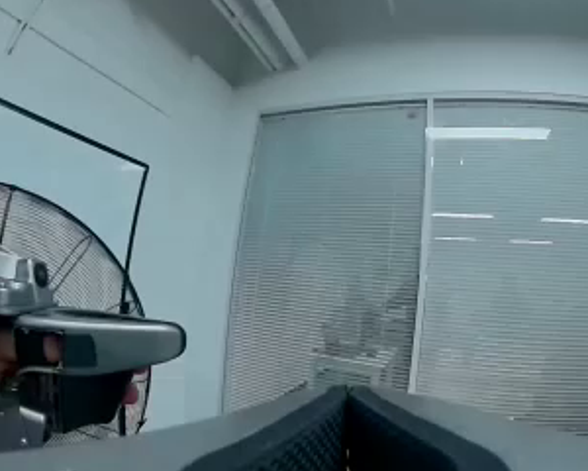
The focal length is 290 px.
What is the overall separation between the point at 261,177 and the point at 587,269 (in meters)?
2.02

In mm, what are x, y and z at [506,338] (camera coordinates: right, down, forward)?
(1017, 510, 1169)

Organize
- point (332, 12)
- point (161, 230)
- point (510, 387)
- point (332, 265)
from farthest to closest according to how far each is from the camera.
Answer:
point (332, 12) → point (161, 230) → point (332, 265) → point (510, 387)

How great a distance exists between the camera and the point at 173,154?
6.561ft

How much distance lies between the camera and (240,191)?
6.841 ft

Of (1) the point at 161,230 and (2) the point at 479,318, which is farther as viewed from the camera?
(1) the point at 161,230

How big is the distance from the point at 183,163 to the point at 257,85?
0.88 metres

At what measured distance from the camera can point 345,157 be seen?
5.863 ft

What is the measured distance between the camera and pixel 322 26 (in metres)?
2.18

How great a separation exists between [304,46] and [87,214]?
6.497 ft

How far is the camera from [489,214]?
1334 millimetres

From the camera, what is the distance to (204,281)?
2045 millimetres

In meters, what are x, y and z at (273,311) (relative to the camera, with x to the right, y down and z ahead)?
(-0.130, 0.457, 1.784)

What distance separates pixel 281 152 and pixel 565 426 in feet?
7.62

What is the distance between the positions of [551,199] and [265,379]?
1.92m

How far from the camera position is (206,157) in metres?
2.24

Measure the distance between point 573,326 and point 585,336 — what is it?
0.272 feet

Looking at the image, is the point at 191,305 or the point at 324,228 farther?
the point at 191,305

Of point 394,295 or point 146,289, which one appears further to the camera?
point 146,289

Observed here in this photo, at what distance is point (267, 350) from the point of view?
1.74 m

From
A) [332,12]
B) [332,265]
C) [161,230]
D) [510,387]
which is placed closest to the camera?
[510,387]

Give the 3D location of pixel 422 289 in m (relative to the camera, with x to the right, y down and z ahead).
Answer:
(0.655, 0.281, 1.415)

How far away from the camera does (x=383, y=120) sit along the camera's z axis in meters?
1.73
